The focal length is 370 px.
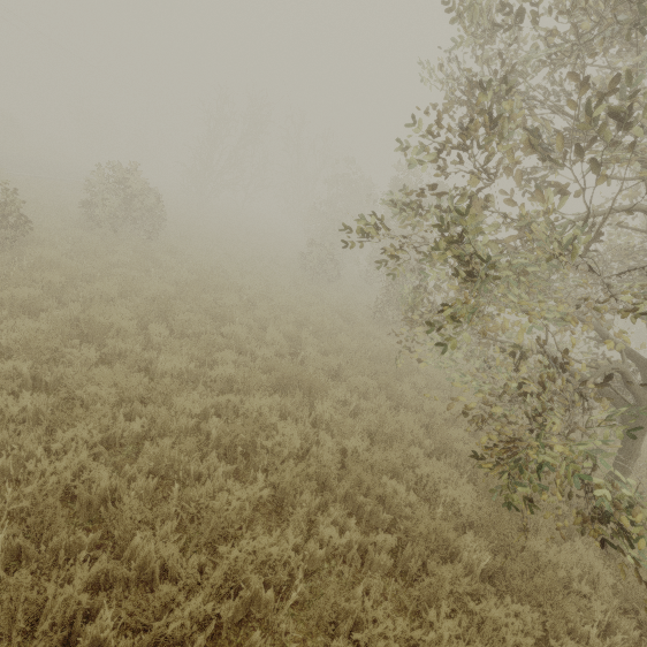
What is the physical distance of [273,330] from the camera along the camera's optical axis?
365 inches

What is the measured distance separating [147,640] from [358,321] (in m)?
10.9

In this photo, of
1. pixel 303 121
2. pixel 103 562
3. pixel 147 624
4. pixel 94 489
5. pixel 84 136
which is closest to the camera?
pixel 147 624

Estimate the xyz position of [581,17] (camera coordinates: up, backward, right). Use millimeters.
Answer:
(4486, -5187, 3790)

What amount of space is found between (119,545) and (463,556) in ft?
12.5

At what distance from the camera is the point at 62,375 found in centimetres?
563

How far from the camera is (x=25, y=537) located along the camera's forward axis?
11.7 feet

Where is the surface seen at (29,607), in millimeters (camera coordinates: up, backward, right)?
(-2125, -2879, -2209)

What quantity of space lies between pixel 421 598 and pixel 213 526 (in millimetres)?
2297

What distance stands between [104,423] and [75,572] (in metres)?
1.81

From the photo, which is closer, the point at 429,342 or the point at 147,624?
the point at 147,624

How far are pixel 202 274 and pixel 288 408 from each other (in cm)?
704

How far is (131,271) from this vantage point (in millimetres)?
10606

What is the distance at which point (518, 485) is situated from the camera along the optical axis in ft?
12.9

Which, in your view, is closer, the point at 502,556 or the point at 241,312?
the point at 502,556

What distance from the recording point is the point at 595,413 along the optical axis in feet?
37.6

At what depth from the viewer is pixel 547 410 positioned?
15.6 feet

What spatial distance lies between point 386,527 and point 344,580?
0.95 m

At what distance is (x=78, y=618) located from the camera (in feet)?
9.56

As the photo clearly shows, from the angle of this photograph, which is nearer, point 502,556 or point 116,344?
point 502,556

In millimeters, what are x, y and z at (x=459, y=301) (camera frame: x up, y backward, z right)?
(249, -3928, 1465)

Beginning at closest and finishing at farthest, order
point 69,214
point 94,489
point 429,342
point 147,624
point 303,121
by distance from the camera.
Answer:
1. point 147,624
2. point 94,489
3. point 429,342
4. point 69,214
5. point 303,121

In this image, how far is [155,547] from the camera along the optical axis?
11.6 ft
